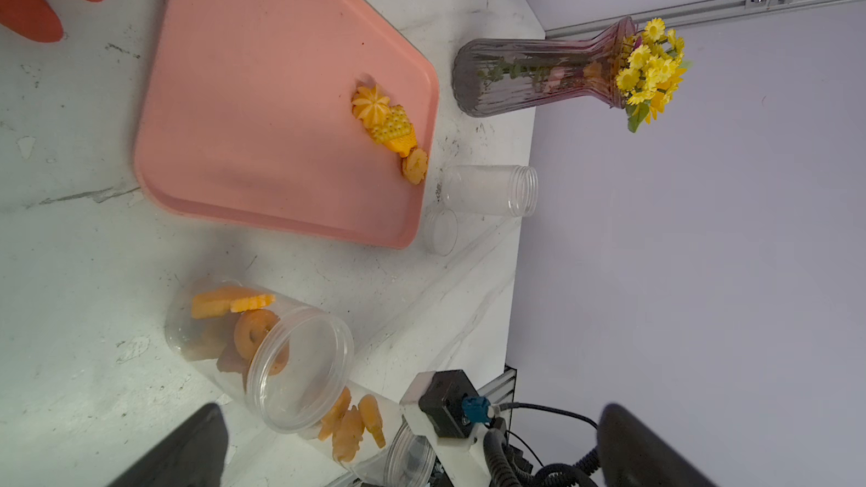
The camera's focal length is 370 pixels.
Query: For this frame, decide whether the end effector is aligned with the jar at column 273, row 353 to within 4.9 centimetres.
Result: No.
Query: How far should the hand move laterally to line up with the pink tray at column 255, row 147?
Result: About 13.0 centimetres to the left.
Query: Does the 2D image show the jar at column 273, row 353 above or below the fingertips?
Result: In the 2D image, the jar at column 273, row 353 is above the fingertips.
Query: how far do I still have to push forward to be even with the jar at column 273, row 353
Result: Around 8.2 centimetres to go.
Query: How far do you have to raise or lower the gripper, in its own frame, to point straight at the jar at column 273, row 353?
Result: The gripper should go 6.2 centimetres down.
